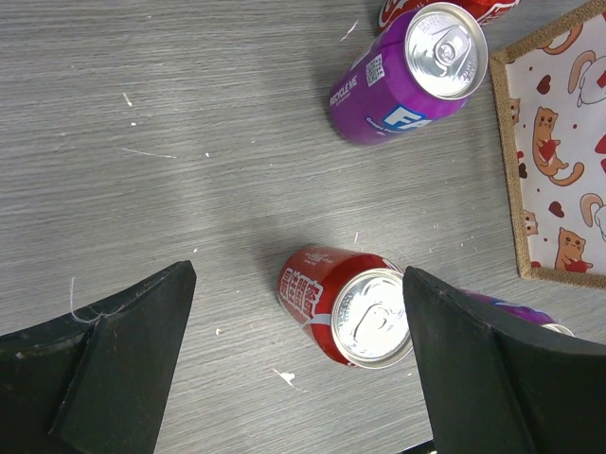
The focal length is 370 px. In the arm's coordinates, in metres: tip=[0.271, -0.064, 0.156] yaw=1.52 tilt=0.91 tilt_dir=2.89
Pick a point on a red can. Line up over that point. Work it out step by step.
Red can: pixel (344, 295)
Where the gripper would land: (250, 251)
Offset right in the picture ≈ 0.032 m
Offset up in the picture ≈ -0.015 m
Picture right, in the arm's axes = (cos(yaw), sin(yaw)) = (cos(1.52), sin(1.52)) = (0.051, 0.999)
Picture up, in the arm's axes = (-sin(yaw), cos(yaw)) = (-0.999, 0.051)
Move = offset right × picture right + offset up × picture up = 0.032 × (0.051, 0.999) + (-0.015) × (-0.999, 0.051) = (0.017, 0.031) m
Goal = tip + move = (0.271, -0.064) + (0.017, 0.031) = (0.288, -0.033) m
Distance to move = √(0.017² + 0.031²) = 0.035 m
Lined up already (within 0.02 m)? 0.035 ≥ 0.02, so no
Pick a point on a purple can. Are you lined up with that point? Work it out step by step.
Purple can: pixel (419, 71)
Where the gripper would land: (250, 251)
Offset right in the picture ≈ 0.076 m
Offset up in the picture ≈ 0.105 m
Picture right, in the arm's axes = (cos(yaw), sin(yaw)) = (cos(1.52), sin(1.52)) = (0.051, 0.999)
Picture up, in the arm's axes = (-sin(yaw), cos(yaw)) = (-0.999, 0.051)
Move = offset right × picture right + offset up × picture up = 0.076 × (0.051, 0.999) + 0.105 × (-0.999, 0.051) = (-0.101, 0.081) m
Goal = tip + move = (0.271, -0.064) + (-0.101, 0.081) = (0.170, 0.017) m
Distance to move = √((-0.101)² + 0.081²) = 0.129 m
Lined up (within 0.02 m)? 0.129 ≥ 0.02, so no
